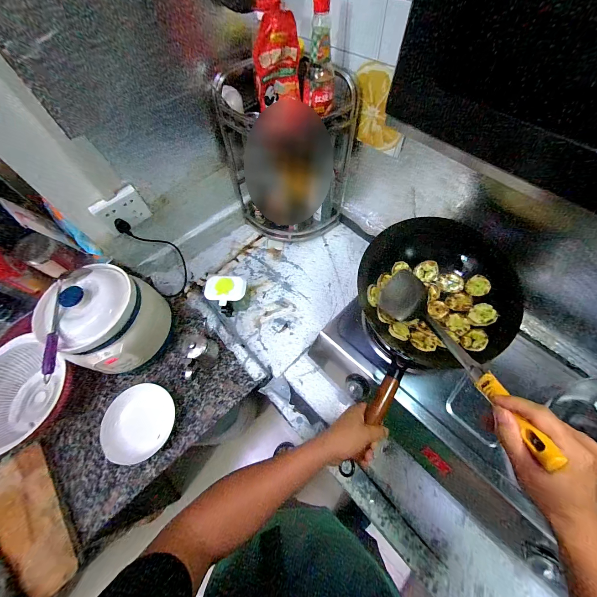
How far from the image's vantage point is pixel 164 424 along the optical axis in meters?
0.632

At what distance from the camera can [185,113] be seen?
2.026ft

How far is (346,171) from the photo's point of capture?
758 mm

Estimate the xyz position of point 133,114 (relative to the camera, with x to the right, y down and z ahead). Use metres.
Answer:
(-0.343, -0.383, 0.547)

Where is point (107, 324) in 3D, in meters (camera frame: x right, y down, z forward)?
(-0.409, 0.056, 0.563)

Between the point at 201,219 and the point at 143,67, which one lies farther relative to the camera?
the point at 201,219

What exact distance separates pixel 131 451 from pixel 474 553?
749mm

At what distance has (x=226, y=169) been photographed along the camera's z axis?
770 mm

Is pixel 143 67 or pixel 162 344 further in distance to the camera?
pixel 162 344

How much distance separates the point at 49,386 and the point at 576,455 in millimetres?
1005

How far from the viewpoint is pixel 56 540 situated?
1.775 ft

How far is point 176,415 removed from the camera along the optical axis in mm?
639

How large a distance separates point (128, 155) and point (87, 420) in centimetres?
64.3

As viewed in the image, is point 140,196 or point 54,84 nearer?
point 54,84

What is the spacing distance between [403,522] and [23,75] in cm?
104.9

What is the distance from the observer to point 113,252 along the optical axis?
2.289 feet

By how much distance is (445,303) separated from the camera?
602mm

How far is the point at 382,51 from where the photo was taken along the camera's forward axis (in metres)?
0.520

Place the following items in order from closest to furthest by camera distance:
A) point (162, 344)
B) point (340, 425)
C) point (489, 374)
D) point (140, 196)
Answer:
point (489, 374)
point (340, 425)
point (140, 196)
point (162, 344)

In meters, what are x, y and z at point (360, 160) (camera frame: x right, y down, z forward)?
(0.174, -0.385, 0.733)

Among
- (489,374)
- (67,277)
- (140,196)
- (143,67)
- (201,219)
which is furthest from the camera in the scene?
(201,219)

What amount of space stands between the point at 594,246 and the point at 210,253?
0.909 meters

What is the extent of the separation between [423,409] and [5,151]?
2.999ft
